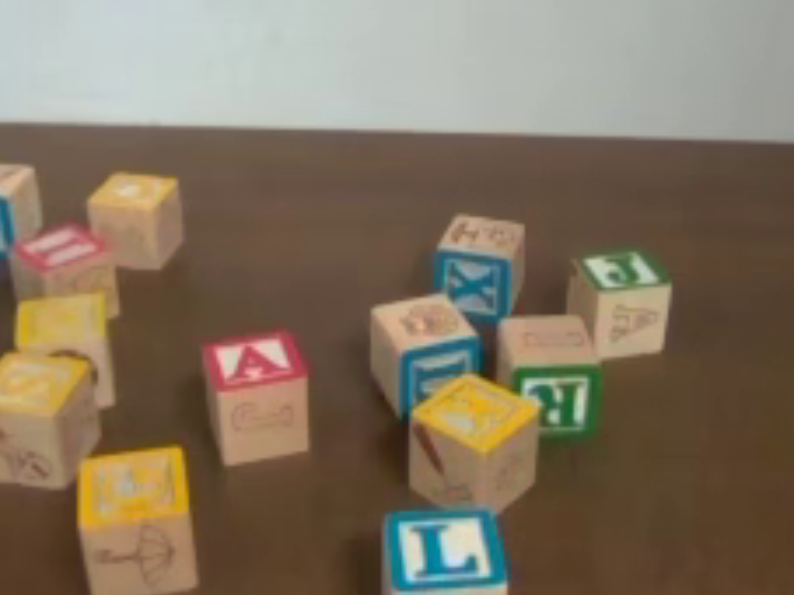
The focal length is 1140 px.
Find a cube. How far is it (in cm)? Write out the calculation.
Pixel: (438, 547)
Edges: (386, 589), (505, 589)
Size in pixels = 505 - 386 = 119 px
Real size ~ 3.1 cm
Depth = focal length * real size / size in pixels = 1140 * 3.1 / 119 = 29.7 cm
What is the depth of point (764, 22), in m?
0.594
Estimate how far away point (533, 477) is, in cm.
37.5
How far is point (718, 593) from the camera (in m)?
0.332
